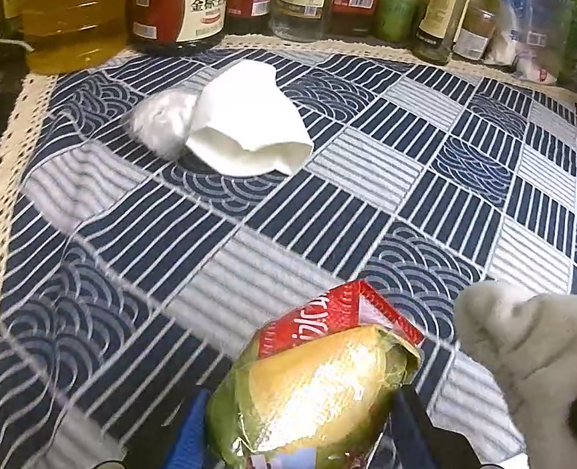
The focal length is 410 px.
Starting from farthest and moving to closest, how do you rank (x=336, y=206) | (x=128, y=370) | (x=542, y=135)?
(x=542, y=135)
(x=336, y=206)
(x=128, y=370)

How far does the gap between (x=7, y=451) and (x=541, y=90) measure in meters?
0.72

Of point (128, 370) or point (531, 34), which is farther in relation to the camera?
point (531, 34)

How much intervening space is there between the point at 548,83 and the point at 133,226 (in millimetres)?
627

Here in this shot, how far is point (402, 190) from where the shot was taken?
302mm

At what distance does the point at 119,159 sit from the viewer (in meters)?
0.28

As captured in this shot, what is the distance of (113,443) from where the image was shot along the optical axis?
0.16 m

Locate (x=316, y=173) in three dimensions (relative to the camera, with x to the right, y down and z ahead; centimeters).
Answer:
(2.0, -4.5, 29.7)

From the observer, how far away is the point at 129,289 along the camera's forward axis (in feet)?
0.71

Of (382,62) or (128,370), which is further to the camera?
(382,62)

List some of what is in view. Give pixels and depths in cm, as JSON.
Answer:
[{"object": "tablecloth", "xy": [437, 166], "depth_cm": 32.9}, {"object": "red wrapper", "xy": [342, 315], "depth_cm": 11.9}, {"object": "crumpled yellow-green snack wrapper", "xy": [312, 413], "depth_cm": 9.9}]

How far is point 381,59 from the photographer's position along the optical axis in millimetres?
449

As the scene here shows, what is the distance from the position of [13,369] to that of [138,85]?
0.27 m

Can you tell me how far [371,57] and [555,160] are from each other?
241mm

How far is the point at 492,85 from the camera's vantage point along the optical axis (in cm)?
47.9

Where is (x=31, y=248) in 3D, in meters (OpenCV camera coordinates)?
(-0.158, 0.003, 0.219)

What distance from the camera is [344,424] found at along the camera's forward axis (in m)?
0.10

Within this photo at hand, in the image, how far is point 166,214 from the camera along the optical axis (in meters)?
0.25
